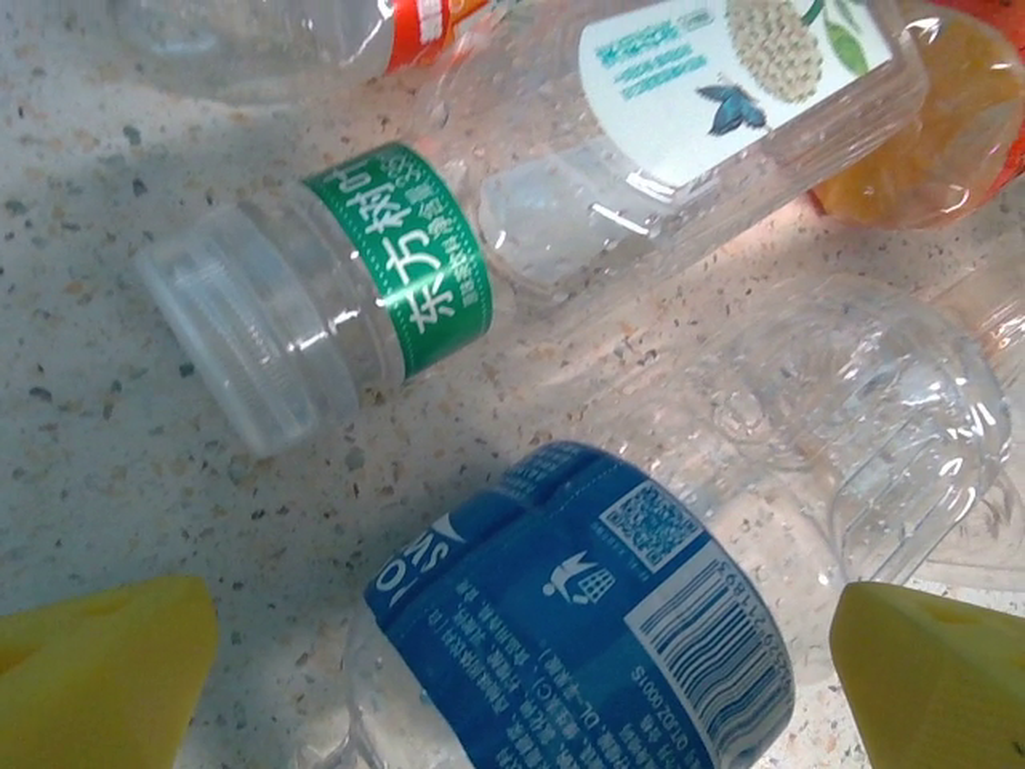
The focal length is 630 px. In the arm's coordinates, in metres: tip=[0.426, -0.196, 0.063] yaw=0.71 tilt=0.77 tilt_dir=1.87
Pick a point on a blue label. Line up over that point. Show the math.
Blue label: at (593, 625)
Going straight down, the gripper lands at: (520, 612)
Offset right in the picture ≈ 0.005 m
Offset up in the picture ≈ 0.000 m
Picture right, in the arm's axes = (cos(yaw), sin(yaw)) = (cos(0.71), sin(0.71)) = (0.758, 0.652)
Picture up, in the arm's axes = (-sin(yaw), cos(yaw)) = (-0.652, 0.758)
Move = offset right × picture right + offset up × picture up = 0.005 × (0.758, 0.652) + 0.000 × (-0.652, 0.758) = (0.004, 0.003) m
New position = tip + move = (0.426, -0.196) + (0.004, 0.003) = (0.430, -0.193) m
Distance to move = √(0.004² + 0.003²) = 0.005 m
Lined up to begin with (within 0.02 m)? 0.005 < 0.02, so yes
